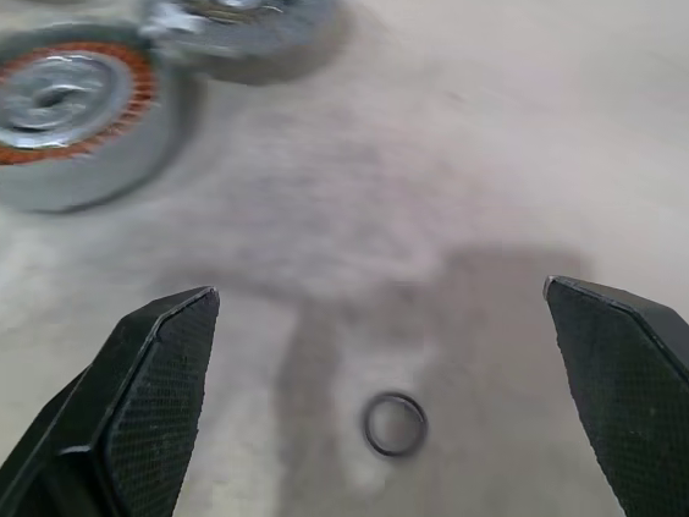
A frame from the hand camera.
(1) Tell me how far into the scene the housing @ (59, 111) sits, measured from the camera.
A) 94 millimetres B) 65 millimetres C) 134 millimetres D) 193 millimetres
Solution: D) 193 millimetres
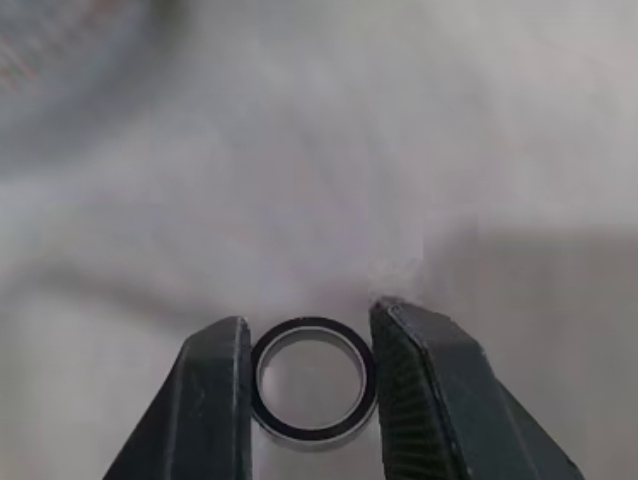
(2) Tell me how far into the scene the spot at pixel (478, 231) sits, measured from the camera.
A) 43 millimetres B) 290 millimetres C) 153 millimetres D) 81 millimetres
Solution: C) 153 millimetres
